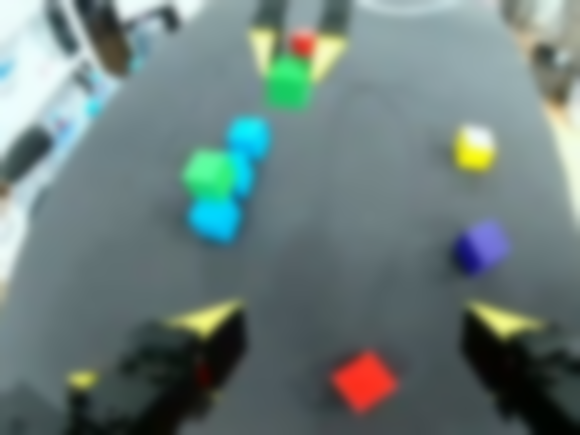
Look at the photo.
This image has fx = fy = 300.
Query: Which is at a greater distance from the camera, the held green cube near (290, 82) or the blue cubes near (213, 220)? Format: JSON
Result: {"value": "blue cubes"}
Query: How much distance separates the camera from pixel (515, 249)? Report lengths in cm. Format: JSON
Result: {"value_cm": 20.9}
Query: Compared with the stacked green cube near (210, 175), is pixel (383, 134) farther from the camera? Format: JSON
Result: {"value": true}
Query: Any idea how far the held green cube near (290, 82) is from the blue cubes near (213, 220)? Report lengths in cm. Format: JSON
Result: {"value_cm": 12.3}
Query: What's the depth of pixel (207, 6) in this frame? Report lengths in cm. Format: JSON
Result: {"value_cm": 57.9}
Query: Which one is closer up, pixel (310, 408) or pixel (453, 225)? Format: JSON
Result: {"value": "pixel (310, 408)"}
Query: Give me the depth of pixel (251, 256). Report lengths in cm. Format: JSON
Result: {"value_cm": 25.1}
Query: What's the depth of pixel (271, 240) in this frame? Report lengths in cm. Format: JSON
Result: {"value_cm": 25.6}
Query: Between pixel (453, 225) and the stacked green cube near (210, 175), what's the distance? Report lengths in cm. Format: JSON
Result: {"value_cm": 20.6}
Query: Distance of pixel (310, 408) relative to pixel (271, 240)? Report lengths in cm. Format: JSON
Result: {"value_cm": 14.0}
